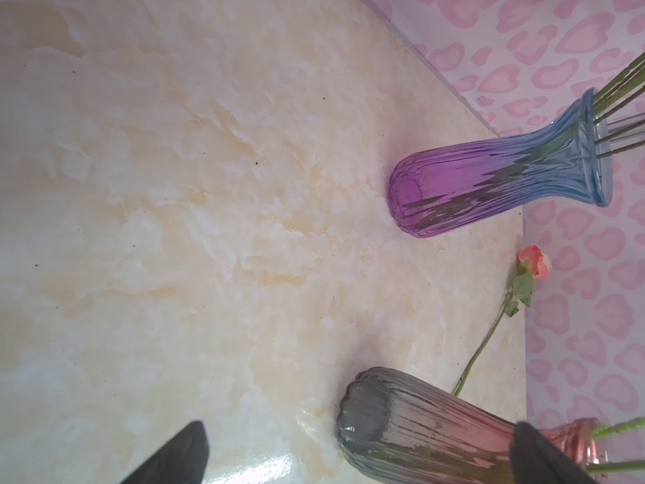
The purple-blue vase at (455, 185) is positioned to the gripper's right.
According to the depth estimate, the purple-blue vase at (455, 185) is 35.7 cm from the camera.
